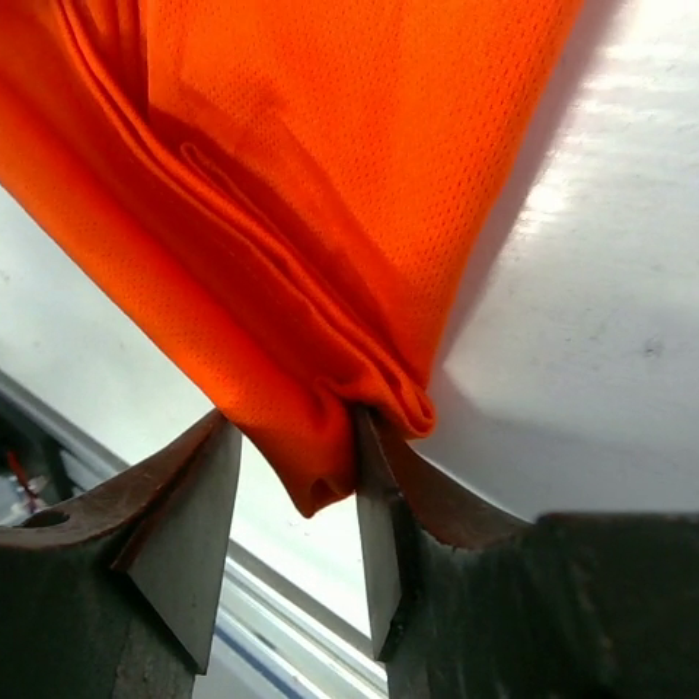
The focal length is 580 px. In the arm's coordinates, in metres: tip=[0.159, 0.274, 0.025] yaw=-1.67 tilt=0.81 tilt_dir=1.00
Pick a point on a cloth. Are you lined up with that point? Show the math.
Cloth: pixel (270, 174)
Spot straight below the gripper: (295, 418)
Error right in the picture ~ -0.017 m
Error up in the picture ~ 0.058 m
Picture right, in the arm's axes = (cos(yaw), sin(yaw)) = (cos(-1.67), sin(-1.67)) = (-0.099, -0.995)
Picture up, in the arm's axes = (-sin(yaw), cos(yaw)) = (0.995, -0.099)
Move = error right * picture right + error up * picture up = -0.017 * (-0.099, -0.995) + 0.058 * (0.995, -0.099) = (0.059, 0.011) m
Target = tip + move = (0.159, 0.274) + (0.059, 0.011) = (0.218, 0.285) m
Distance to move = sqrt(0.059**2 + 0.011**2) = 0.060 m
Lined up (within 0.02 m)? 0.060 >= 0.02, so no
